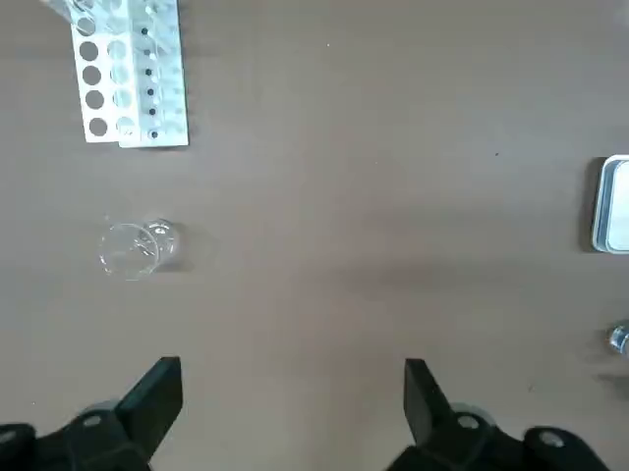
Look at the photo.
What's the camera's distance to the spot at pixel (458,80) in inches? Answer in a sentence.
The camera is separated from the spot at pixel (458,80) by 22.3 in.
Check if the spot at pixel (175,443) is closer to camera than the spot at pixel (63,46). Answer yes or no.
No
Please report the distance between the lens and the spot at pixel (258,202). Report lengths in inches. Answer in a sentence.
The distance between the lens and the spot at pixel (258,202) is 23.2 in.
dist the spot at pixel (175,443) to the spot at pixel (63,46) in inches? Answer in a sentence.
Measured point to point, the spot at pixel (175,443) and the spot at pixel (63,46) are 25.6 in apart.
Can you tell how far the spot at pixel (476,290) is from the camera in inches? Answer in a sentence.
Looking through the camera, the spot at pixel (476,290) is about 24.3 in away.
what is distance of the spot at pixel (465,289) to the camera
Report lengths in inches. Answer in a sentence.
The z-distance from the camera to the spot at pixel (465,289) is 24.3 in.
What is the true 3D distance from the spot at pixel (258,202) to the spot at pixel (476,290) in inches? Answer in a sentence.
The direct distance between the spot at pixel (258,202) and the spot at pixel (476,290) works out to 14.8 in.
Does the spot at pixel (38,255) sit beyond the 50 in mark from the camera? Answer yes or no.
No
